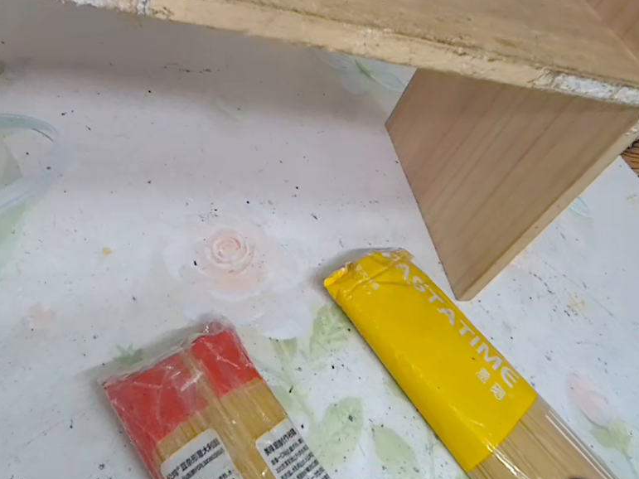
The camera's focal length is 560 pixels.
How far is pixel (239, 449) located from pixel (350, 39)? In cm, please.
20.9 cm
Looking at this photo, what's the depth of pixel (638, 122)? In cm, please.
33.9 cm
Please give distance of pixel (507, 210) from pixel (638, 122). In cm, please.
11.2 cm
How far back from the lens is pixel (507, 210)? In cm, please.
43.2 cm
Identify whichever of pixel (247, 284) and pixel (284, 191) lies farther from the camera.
Pixel (284, 191)
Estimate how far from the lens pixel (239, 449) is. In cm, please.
31.0 cm
